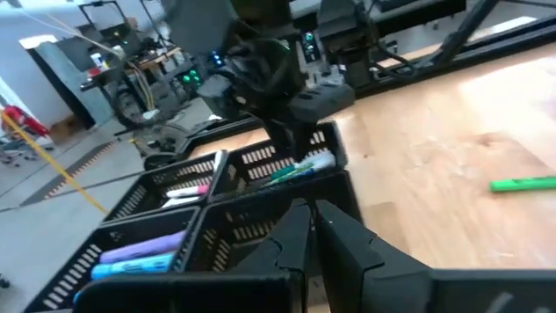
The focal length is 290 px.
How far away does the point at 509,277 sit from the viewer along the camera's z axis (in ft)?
0.11

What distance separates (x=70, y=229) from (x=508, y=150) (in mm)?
2957

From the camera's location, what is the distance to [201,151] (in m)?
0.57

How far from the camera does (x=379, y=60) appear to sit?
60.1cm

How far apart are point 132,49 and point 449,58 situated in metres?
4.22

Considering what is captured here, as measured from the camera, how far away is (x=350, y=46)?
0.49 m

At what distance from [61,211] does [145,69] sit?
2.15 meters

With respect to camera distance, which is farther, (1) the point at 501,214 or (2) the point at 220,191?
(2) the point at 220,191

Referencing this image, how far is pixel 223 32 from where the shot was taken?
20.8 cm

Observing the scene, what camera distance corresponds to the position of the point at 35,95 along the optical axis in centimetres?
483.3

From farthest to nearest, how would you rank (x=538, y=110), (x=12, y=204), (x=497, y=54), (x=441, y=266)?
(x=12, y=204)
(x=497, y=54)
(x=538, y=110)
(x=441, y=266)

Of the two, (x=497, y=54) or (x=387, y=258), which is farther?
(x=497, y=54)

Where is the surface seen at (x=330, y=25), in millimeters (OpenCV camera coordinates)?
(87, -217, 472)

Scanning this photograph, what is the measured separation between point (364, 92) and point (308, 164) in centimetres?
23.4

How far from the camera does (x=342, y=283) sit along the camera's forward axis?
2.80 inches

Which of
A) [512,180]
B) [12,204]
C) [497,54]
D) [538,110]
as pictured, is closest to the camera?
[512,180]

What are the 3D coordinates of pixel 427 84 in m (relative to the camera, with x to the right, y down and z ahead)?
(0.248, -0.119, 0.469)

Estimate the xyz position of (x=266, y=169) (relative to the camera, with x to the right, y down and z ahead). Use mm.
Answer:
(-16, 18, 395)

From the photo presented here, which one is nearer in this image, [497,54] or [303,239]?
[303,239]

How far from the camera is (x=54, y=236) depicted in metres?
2.40

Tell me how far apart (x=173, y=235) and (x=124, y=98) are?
426.7cm

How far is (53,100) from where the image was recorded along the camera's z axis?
499.3cm

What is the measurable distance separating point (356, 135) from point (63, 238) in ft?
8.99
